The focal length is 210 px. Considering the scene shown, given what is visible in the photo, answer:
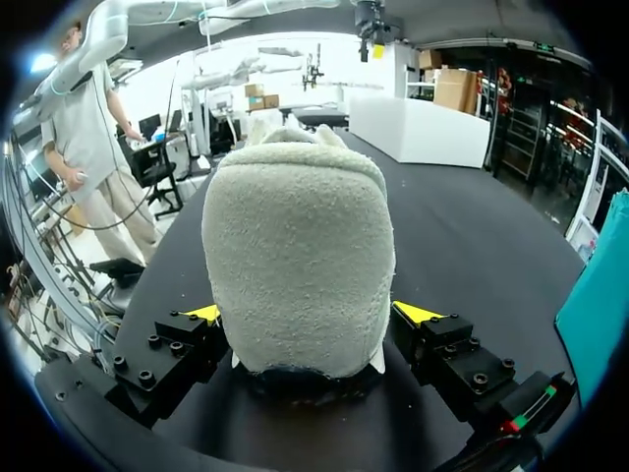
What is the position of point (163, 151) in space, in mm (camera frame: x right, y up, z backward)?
(-1301, 685, -1331)

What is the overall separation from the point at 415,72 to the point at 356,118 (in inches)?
196.08

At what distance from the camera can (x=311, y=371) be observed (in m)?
0.061

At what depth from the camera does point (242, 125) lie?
368.7 cm

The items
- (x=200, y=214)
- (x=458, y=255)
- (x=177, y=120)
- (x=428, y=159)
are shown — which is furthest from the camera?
(x=177, y=120)

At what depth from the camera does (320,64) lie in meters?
1.241

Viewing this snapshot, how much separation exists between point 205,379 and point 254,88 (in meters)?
4.386

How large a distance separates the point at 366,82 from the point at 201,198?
4604mm

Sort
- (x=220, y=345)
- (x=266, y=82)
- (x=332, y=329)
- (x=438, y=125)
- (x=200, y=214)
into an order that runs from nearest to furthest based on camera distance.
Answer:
(x=332, y=329)
(x=220, y=345)
(x=200, y=214)
(x=438, y=125)
(x=266, y=82)

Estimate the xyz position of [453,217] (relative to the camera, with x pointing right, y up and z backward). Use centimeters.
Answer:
(18.4, 1.9, -23.4)

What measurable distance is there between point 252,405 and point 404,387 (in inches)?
3.51

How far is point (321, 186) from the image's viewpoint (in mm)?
52

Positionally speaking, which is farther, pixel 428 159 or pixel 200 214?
pixel 428 159

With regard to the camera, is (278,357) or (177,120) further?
(177,120)

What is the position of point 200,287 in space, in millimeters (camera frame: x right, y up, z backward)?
(-98, -47, -154)

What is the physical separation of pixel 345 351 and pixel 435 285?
0.127 metres

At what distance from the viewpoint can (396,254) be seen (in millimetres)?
184

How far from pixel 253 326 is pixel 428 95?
5.064 meters

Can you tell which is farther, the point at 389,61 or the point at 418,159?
the point at 389,61

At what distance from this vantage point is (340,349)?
0.062m

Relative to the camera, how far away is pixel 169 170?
1.515 metres

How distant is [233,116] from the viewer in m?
3.577

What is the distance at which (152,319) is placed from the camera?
12.2 cm
